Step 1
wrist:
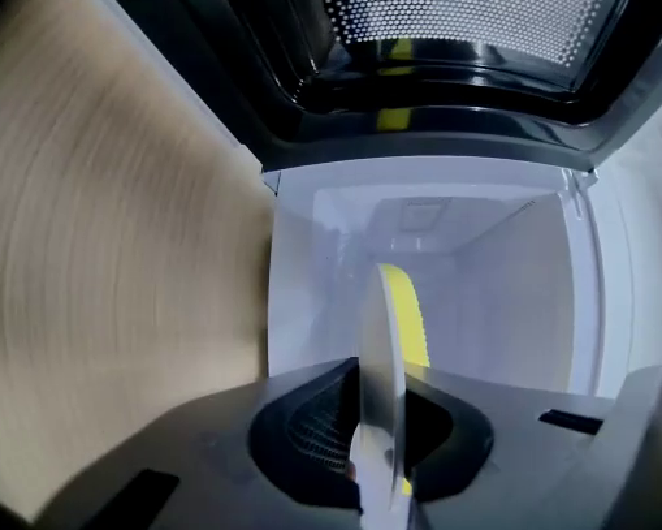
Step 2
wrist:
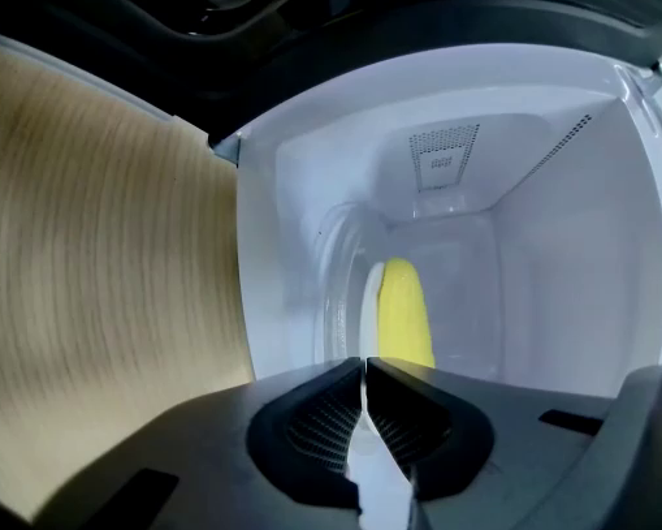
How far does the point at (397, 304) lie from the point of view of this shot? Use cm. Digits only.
13.5
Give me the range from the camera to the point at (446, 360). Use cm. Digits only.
24.7
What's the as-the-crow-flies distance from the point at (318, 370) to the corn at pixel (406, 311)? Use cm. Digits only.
7.9
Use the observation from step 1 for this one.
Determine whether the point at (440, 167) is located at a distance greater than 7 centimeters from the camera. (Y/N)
Y
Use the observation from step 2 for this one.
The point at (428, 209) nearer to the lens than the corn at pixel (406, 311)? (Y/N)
N
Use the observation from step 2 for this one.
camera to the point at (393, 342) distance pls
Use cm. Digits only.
12.7
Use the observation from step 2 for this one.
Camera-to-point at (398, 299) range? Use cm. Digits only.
13.6
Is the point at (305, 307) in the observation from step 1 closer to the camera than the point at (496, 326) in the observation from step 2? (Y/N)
Y
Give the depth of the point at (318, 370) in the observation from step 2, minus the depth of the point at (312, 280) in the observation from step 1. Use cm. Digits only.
-3.7
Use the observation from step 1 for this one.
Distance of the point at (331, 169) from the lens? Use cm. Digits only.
10.6
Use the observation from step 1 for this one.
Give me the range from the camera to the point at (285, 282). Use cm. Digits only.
11.9
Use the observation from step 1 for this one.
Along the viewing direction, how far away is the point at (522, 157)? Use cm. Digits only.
6.7
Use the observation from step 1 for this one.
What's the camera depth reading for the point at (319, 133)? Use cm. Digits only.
8.7
